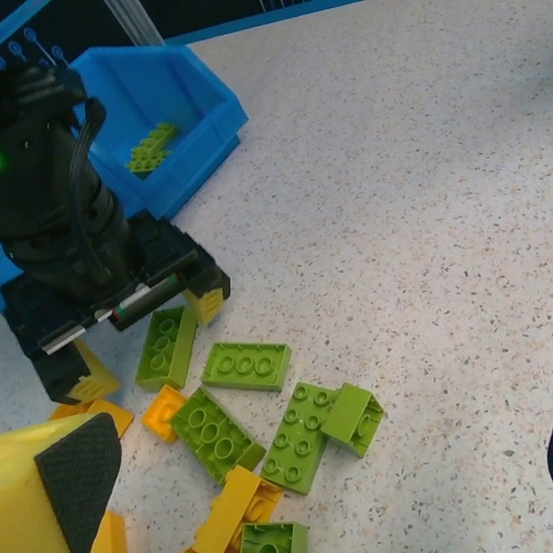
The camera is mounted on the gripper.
After spinning the image half a turn, is the orange lego at column 169, row 400 on the left-hand side?
=> no
Which way does the orange lego at column 169, row 400 travel if it's shoved outward, away from the photo's middle, left or right?
=> left
